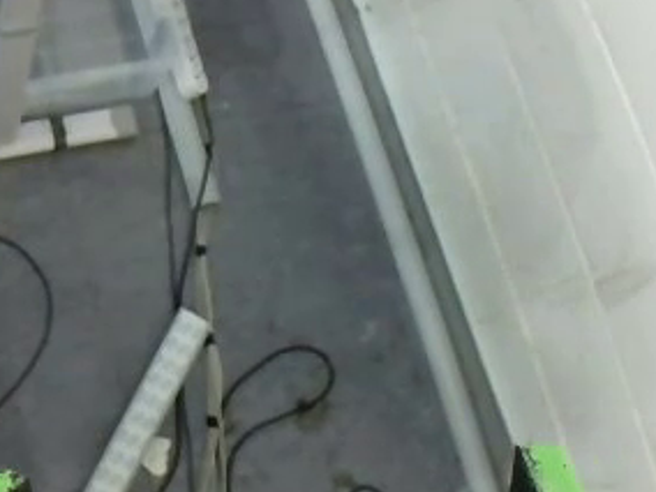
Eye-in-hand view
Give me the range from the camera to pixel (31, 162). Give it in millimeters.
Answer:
It's 1414 mm away.
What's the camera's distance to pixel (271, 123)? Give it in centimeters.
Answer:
Looks like 163.2 cm.
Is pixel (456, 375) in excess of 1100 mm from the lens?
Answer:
yes
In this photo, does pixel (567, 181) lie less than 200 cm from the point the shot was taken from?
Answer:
yes
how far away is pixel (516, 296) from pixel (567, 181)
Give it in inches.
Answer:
Around 10.2 in.
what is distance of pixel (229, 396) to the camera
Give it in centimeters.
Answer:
Estimated at 144.7 cm.
